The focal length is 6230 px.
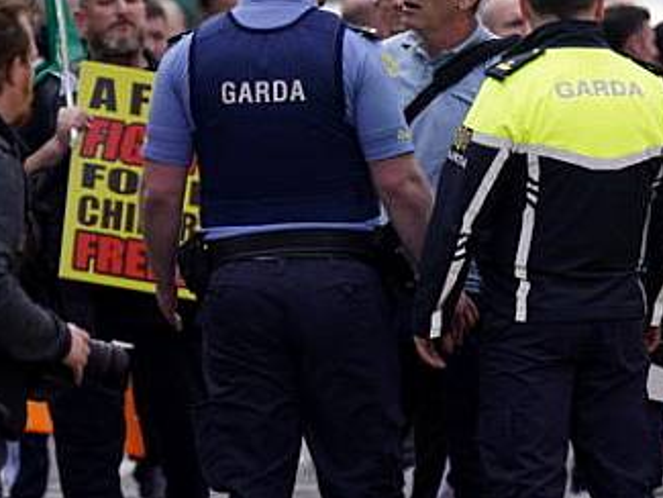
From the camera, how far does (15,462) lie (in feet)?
81.7

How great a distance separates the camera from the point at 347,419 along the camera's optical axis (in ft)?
51.9

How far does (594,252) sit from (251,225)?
0.87 m

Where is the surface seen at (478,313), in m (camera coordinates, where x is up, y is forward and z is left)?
(-0.17, 16.02, -0.38)

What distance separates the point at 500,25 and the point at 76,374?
10935 millimetres

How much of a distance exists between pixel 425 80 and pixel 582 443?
215cm

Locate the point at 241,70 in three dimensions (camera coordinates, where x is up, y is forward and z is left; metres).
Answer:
(0.45, 15.73, 0.23)

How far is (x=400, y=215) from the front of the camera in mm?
15916

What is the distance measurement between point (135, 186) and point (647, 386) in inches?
154

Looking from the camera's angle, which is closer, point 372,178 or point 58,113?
point 372,178

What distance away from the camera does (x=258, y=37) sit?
15776 mm

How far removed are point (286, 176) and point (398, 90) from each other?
2264mm

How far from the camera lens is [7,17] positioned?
13609 millimetres

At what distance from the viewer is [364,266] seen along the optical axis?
15861 millimetres

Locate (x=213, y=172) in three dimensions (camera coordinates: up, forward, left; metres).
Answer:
(0.20, 15.90, 0.30)

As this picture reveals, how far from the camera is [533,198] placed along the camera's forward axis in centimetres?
1571

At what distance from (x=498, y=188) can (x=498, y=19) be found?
8681mm

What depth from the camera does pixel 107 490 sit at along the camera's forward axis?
1914cm

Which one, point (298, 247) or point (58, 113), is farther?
point (58, 113)

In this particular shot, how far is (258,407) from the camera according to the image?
51.8 ft
